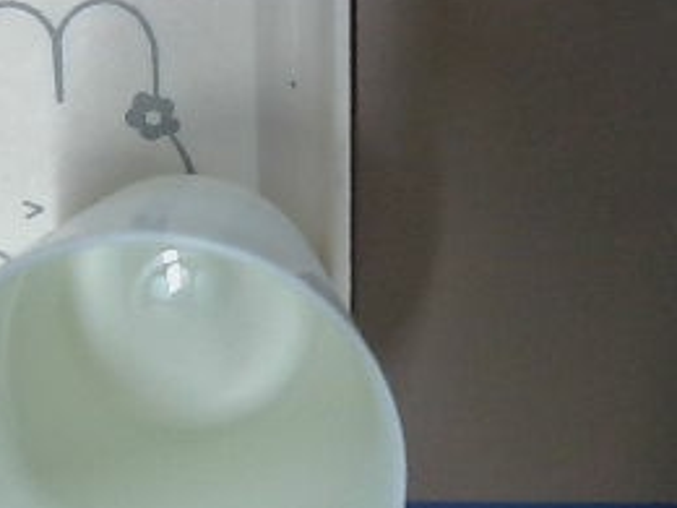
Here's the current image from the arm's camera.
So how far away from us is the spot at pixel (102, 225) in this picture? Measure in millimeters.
183 mm
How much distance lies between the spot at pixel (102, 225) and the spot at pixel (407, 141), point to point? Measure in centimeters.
8.9 cm
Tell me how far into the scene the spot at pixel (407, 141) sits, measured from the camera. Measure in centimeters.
25.3 cm
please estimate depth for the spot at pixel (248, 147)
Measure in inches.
9.9 in
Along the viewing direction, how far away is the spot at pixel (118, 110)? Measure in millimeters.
248 mm
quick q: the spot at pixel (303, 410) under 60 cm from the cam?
yes
